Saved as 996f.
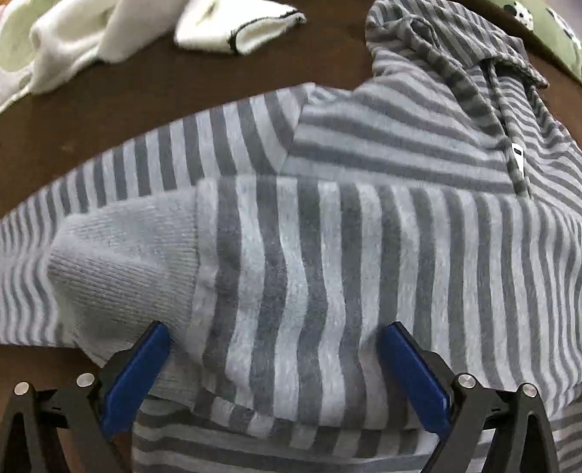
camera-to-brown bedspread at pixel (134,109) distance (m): 0.189
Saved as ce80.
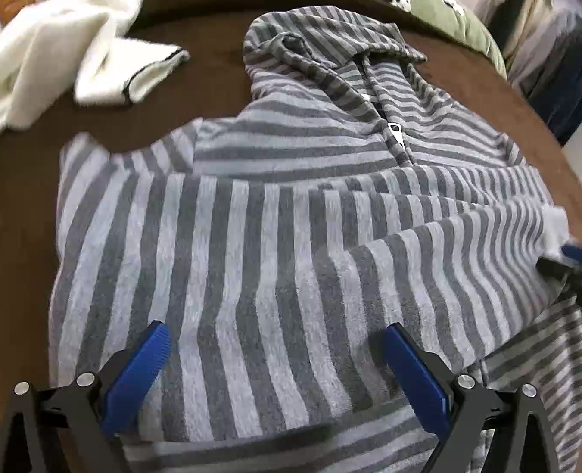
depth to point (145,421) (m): 0.082
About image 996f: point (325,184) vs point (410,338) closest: point (410,338)
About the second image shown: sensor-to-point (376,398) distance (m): 0.100
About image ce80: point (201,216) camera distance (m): 0.129
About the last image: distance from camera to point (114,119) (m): 0.184
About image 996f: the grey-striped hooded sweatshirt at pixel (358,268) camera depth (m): 0.110
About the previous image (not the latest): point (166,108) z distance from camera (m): 0.184
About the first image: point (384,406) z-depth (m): 0.086
